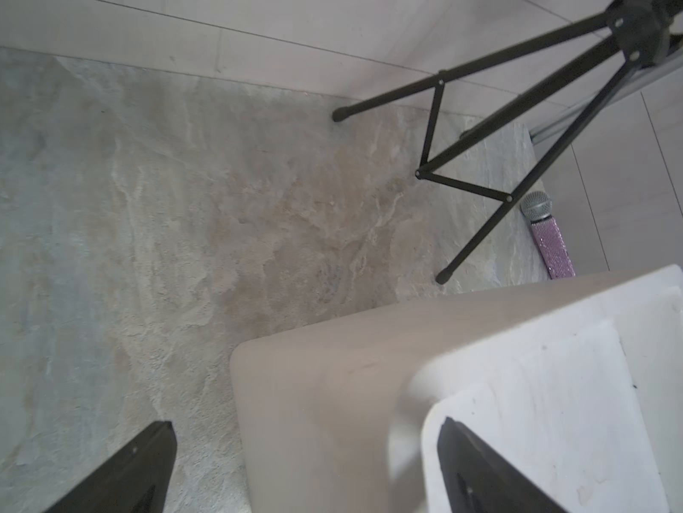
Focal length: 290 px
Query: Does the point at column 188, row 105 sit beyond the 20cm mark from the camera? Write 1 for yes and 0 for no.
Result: 1
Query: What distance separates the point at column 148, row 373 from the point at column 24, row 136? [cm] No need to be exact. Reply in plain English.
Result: The actual distance between the point at column 148, row 373 and the point at column 24, row 136 is close to 26cm.
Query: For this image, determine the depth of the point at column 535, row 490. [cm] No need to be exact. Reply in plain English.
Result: In this image, the depth of the point at column 535, row 490 is roughly 7cm.
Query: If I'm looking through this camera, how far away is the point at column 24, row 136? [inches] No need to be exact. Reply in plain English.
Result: The camera is separated from the point at column 24, row 136 by 10in.
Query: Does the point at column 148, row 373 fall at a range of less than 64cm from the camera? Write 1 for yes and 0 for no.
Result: 1
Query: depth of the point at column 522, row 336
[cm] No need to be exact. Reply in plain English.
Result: In this image, the depth of the point at column 522, row 336 is roughly 12cm.
